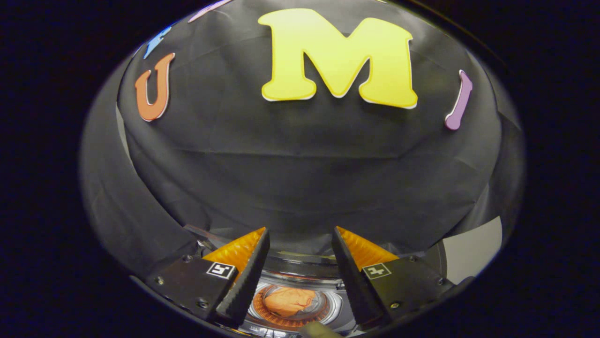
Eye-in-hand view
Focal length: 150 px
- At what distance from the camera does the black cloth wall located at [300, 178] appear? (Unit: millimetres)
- 487 millimetres.
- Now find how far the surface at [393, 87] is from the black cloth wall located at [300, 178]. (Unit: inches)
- 16.2 inches.
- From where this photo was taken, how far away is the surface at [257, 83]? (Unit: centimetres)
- 28.6 centimetres.
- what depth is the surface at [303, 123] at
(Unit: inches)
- 14.1 inches.
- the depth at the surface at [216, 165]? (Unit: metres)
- 0.477 metres.
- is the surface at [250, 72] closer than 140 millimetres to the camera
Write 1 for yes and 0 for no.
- 0
